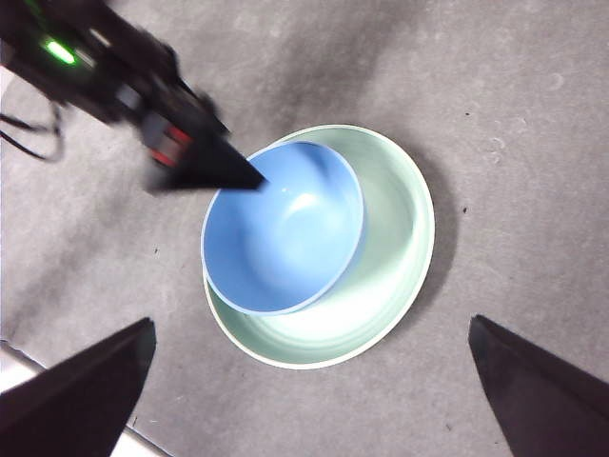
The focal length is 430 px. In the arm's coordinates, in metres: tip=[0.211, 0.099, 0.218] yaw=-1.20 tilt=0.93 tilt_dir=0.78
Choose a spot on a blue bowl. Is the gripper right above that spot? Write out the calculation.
Blue bowl: pixel (280, 242)
Where the gripper would land: (453, 393)
Error right in the picture ≈ -0.128 m
Error up in the picture ≈ 0.126 m
Picture right, in the arm's axes = (cos(yaw), sin(yaw)) = (cos(-1.20), sin(-1.20)) = (0.362, -0.932)
Picture up, in the arm's axes = (-sin(yaw), cos(yaw)) = (0.932, 0.362)
Move = error right × picture right + error up × picture up = -0.128 × (0.362, -0.932) + 0.126 × (0.932, 0.362) = (0.071, 0.165) m
Goal = tip + move = (0.211, 0.099) + (0.071, 0.165) = (0.282, 0.264) m
Length of the move = √(0.071² + 0.165²) = 0.180 m
Lined up (within 0.02 m)? 0.180 ≥ 0.02, so no
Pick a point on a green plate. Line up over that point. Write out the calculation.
Green plate: pixel (335, 328)
Where the gripper would land: (453, 393)
Error right in the picture ≈ -0.081 m
Error up in the picture ≈ 0.049 m
Picture right, in the arm's axes = (cos(yaw), sin(yaw)) = (cos(-1.20), sin(-1.20)) = (0.362, -0.932)
Picture up, in the arm's axes = (-sin(yaw), cos(yaw)) = (0.932, 0.362)
Move = error right × picture right + error up × picture up = -0.081 × (0.362, -0.932) + 0.049 × (0.932, 0.362) = (0.016, 0.093) m
Goal = tip + move = (0.211, 0.099) + (0.016, 0.093) = (0.227, 0.192) m
Length of the move = √(0.016² + 0.093²) = 0.094 m
Lined up before moving (within 0.02 m)? 0.094 ≥ 0.02, so no
